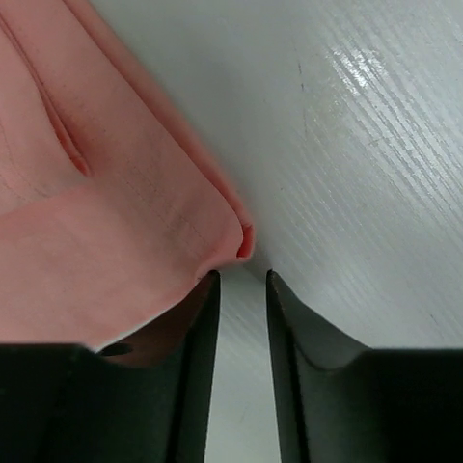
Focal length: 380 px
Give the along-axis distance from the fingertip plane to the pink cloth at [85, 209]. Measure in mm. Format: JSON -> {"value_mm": 22}
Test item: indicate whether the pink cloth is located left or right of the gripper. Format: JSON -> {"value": "left"}
